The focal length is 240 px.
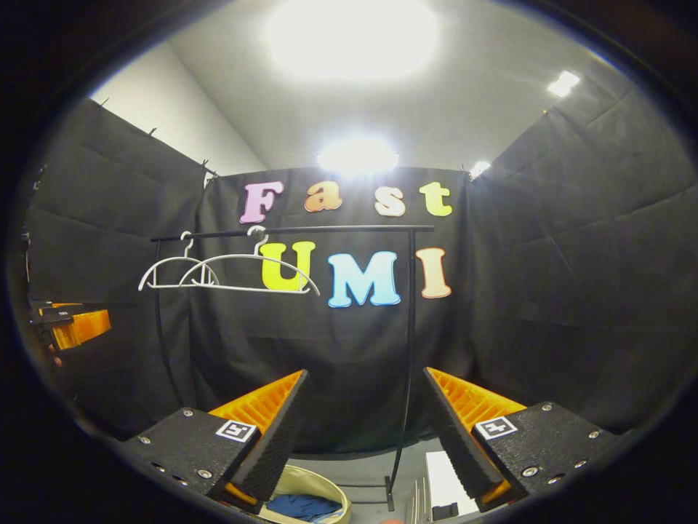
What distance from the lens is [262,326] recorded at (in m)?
1.12

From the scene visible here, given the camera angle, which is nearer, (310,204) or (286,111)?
(310,204)

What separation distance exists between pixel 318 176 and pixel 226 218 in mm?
689

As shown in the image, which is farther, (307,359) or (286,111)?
(286,111)

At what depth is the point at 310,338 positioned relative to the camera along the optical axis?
109.2 centimetres

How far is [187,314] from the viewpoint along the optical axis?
3.620ft

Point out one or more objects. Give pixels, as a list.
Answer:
- blue clothes (302, 506)

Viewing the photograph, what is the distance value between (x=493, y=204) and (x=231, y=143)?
2.62m

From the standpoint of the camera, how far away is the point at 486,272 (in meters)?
1.04

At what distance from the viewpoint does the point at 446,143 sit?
2.44 meters

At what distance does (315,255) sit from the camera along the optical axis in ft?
4.14

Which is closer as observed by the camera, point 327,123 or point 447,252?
point 447,252

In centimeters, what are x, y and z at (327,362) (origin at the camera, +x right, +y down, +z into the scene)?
(-11.4, 55.9, 104.9)

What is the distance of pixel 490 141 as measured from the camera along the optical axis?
2.21 meters

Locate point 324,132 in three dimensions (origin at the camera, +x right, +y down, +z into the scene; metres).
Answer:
(-0.331, -1.800, 2.436)

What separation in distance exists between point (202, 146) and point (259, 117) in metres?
0.85

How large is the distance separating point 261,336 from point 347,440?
2.674 feet

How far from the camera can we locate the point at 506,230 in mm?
903
